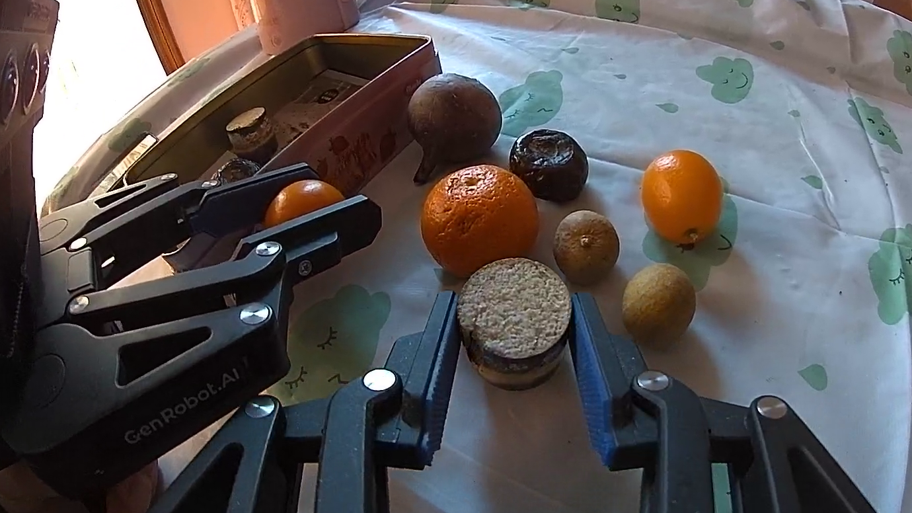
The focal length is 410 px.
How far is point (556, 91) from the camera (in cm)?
25.9
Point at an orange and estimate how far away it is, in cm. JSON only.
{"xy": [479, 214], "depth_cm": 14.3}
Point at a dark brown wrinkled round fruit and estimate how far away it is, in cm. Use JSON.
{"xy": [548, 160], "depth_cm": 17.9}
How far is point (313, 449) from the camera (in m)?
0.061
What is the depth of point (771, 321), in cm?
12.8
